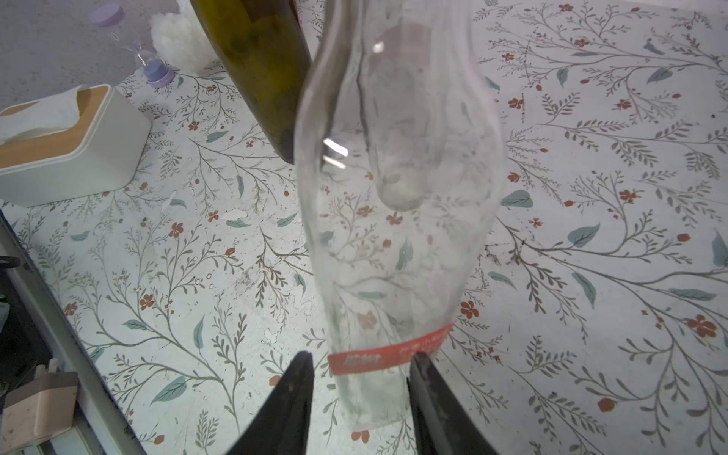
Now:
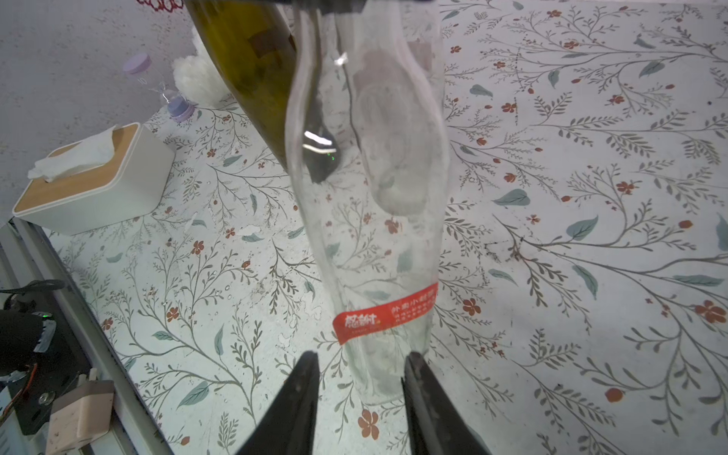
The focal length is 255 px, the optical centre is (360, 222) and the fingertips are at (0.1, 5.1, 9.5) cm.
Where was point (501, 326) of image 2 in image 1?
[498, 331]
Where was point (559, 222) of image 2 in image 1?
[561, 227]
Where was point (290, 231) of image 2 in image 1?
[280, 218]
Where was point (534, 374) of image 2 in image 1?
[529, 381]
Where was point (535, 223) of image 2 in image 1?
[537, 227]
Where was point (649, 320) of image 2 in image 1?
[643, 332]
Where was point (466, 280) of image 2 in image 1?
[465, 282]
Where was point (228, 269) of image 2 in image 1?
[210, 256]
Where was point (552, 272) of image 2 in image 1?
[552, 278]
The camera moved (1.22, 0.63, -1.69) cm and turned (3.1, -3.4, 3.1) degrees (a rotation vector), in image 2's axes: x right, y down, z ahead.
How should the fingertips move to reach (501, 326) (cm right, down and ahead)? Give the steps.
Match in image 1: (498, 331)
Lens distortion: small
Corrected for the turn = (498, 331) rotated by (-3.1, 3.4, -3.1) degrees = (529, 343)
Shift in x = 529 − 501 = 28 px
Pixels from centre = 529 − 360 = 169 px
Depth = (focal length × move right − pixels from centre × move ahead) ÷ shift = (255 × 1.22 − 169 × (-1.69)) ÷ 28 = (311.1 − (-285.61)) ÷ 28 = 596.71 ÷ 28 = 21.3 cm
Right of the camera ≈ 11.8 cm
Down from the camera ≈ 8.1 cm
From the fingertips = (right, down, depth) − fingertips = (11.8, 8.1, 21.3) − (0.1, 5.1, 9.5) = (11.7, 3.0, 11.8) cm
Is that point where the fingertips would close? no
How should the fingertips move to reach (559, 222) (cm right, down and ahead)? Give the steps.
Match in image 1: (561, 227)
Lens distortion: small
Corrected for the turn = (561, 227) rotated by (-3.1, 3.4, -3.1) degrees = (587, 230)
Shift in x = 587 − 559 = 28 px
Pixels from centre = 587 − 360 = 227 px
Depth = (focal length × move right − pixels from centre × move ahead) ÷ shift = (255 × 1.22 − 227 × (-1.69)) ÷ 28 = (311.1 − (-383.63)) ÷ 28 = 694.73 ÷ 28 = 24.8 cm
Right of the camera = (x − centre x) × depth ÷ focal length = (559 − 360) × 24.8 ÷ 255 = 19.4 cm
Down from the camera = (y − centre y) × depth ÷ focal length = (222 − 222) × 24.8 ÷ 255 = 0.0 cm
From the fingertips = (right, down, depth) − fingertips = (19.4, 0.0, 24.8) − (0.1, 5.1, 9.5) = (19.3, -5.1, 15.3) cm
Is that point where the fingertips would close? no
